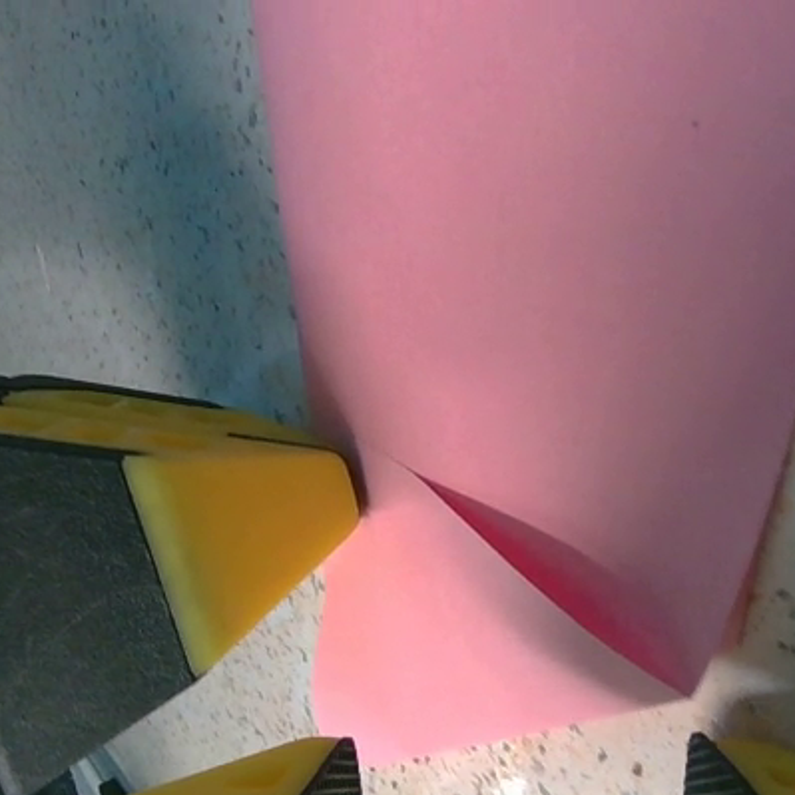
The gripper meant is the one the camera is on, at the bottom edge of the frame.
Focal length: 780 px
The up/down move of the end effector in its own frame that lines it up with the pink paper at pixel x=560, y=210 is 2.4 inches up.
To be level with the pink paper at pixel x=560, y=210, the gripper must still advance 1.1 inches.
